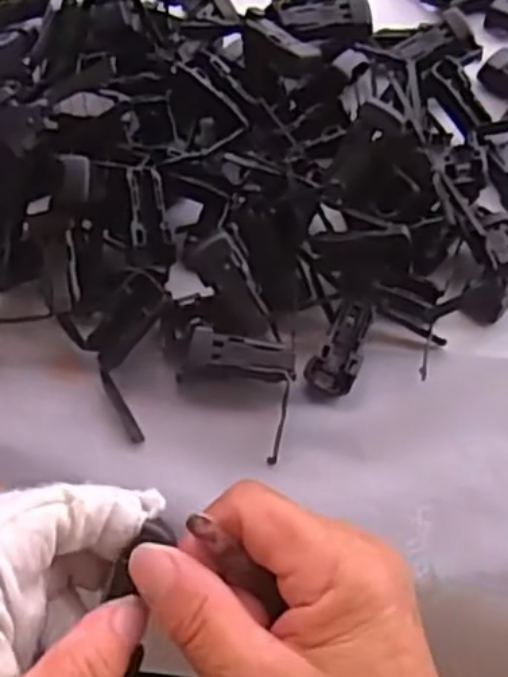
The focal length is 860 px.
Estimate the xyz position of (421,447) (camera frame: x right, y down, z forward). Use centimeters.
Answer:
(7.2, 4.7, 37.0)

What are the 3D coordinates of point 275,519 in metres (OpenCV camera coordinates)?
(0.006, 0.053, 0.250)

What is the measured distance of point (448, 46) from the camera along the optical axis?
0.459 m

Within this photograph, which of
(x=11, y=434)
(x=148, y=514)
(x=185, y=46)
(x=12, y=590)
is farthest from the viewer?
(x=185, y=46)

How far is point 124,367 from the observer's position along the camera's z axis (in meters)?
0.384

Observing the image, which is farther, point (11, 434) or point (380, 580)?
point (11, 434)

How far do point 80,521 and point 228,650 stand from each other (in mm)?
57

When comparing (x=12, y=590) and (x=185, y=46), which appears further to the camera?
(x=185, y=46)

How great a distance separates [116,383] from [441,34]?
254mm

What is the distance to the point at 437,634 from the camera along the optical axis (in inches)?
13.69

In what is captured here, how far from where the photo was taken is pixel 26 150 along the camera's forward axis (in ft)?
1.164

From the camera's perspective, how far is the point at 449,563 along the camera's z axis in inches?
13.71

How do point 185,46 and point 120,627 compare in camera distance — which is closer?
point 120,627

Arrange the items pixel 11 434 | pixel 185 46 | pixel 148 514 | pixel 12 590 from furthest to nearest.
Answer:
pixel 185 46 → pixel 11 434 → pixel 148 514 → pixel 12 590

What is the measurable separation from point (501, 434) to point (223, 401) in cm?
12.2

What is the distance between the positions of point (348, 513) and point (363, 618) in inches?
4.69

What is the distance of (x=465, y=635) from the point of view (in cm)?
34.7

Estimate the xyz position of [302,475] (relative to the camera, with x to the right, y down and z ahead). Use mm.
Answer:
(20, 58, 363)

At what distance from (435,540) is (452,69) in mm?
239

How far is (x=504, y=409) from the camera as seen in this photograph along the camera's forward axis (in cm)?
38.0

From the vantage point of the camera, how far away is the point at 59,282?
0.373 meters

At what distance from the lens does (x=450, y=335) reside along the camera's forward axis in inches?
15.76

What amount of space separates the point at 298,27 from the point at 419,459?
0.764 feet
